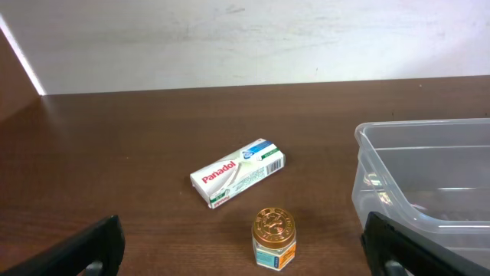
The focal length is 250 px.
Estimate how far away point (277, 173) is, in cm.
35.5
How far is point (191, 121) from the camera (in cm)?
49.2
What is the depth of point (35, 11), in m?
0.540
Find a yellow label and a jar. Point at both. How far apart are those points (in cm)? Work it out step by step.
Yellow label: at (288, 255), depth ≈ 23.3 cm
Jar: at (274, 227), depth ≈ 22.4 cm
Offset across the image ≈ 3.3 cm
Depth offset = 23.3 - 22.4 = 0.9 cm
Straight-line distance = sqrt(offset across the image^2 + depth offset^2) = sqrt(3.3^2 + 0.9^2) = 3.4 cm
